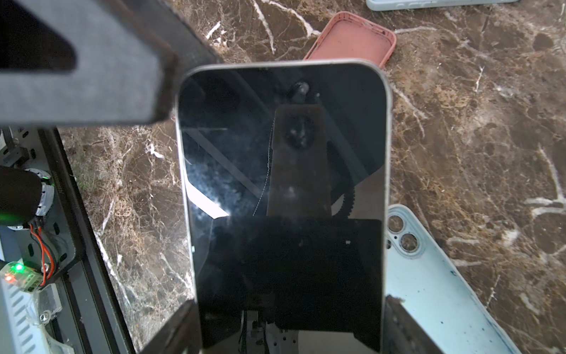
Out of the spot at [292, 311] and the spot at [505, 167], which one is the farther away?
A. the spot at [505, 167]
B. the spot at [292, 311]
A
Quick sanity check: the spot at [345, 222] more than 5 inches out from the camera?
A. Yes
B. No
B
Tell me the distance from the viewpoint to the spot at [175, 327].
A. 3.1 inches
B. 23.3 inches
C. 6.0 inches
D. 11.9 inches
A
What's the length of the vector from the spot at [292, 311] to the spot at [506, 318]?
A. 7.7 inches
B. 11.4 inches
A
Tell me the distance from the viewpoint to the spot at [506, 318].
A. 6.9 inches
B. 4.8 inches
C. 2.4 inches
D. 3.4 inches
A
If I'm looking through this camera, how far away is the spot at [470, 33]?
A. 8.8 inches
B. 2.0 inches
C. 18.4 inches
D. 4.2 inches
A
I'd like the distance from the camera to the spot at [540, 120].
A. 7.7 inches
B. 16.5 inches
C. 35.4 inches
A
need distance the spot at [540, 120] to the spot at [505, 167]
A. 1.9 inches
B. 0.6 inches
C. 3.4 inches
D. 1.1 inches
A
